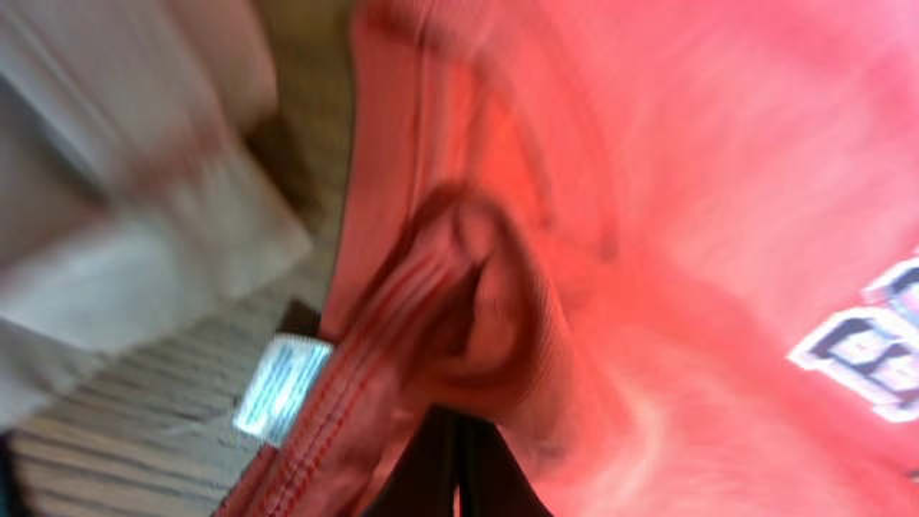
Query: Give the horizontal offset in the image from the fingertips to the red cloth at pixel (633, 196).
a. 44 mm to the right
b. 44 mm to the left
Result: a.
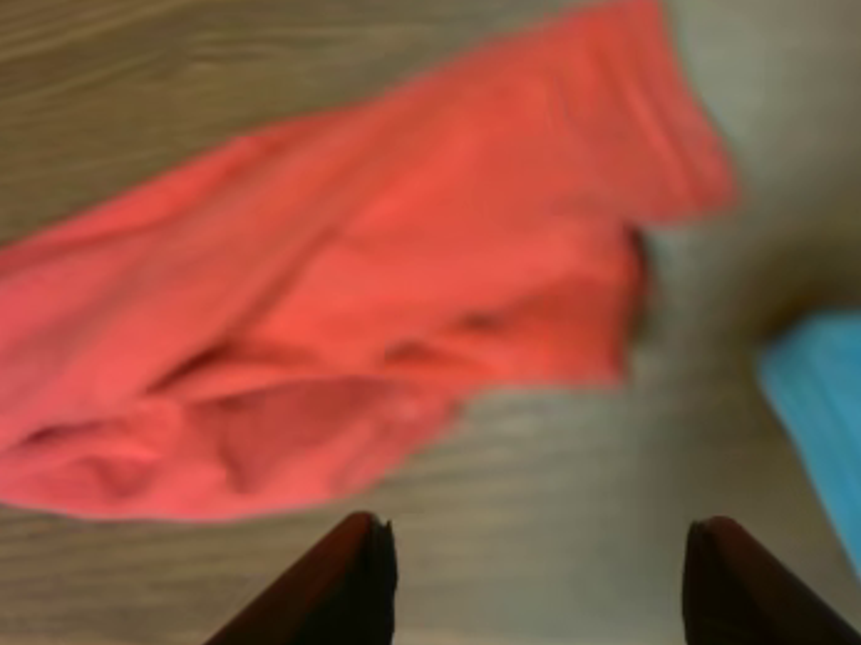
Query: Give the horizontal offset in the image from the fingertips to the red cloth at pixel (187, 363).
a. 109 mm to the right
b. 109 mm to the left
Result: b.
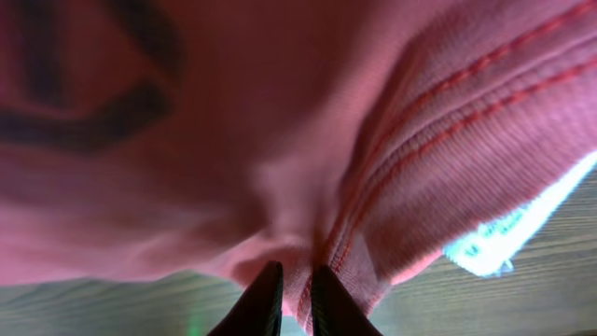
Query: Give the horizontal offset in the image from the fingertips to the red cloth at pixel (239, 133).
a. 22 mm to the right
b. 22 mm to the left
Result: b.
